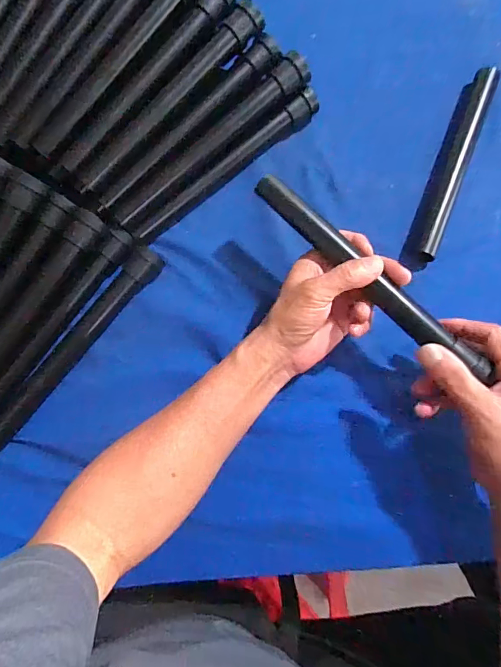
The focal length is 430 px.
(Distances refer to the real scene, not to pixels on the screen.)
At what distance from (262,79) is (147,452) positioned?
1.233 feet

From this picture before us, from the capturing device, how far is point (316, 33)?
489 mm

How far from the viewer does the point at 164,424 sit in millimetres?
375

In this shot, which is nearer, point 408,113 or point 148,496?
point 148,496

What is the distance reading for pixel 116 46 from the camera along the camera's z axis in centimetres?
41.0

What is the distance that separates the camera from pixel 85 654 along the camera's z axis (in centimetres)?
26.6

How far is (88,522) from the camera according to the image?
1.123ft

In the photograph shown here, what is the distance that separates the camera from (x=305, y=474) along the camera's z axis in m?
0.436

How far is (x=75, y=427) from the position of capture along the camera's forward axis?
44.4 centimetres

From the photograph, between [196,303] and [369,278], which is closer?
[369,278]

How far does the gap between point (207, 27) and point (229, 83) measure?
58 mm

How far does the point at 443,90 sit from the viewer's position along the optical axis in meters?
0.460

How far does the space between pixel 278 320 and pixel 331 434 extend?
0.137 m

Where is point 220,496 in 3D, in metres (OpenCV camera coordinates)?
(-0.031, 0.158, 0.434)

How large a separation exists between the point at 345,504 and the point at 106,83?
18.85 inches

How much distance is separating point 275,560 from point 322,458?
104mm

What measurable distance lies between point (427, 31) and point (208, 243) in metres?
0.349

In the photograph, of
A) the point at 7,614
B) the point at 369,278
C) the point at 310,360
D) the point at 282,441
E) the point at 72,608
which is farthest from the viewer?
the point at 282,441

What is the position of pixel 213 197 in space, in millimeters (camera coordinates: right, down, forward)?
(-41, -149, 457)

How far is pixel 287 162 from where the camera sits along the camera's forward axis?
0.458m

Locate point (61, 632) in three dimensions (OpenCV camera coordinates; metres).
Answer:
(-0.108, 0.169, 0.253)

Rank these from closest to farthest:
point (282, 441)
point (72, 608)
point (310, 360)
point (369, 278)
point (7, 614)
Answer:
point (7, 614) < point (72, 608) < point (369, 278) < point (310, 360) < point (282, 441)

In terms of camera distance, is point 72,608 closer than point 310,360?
Yes
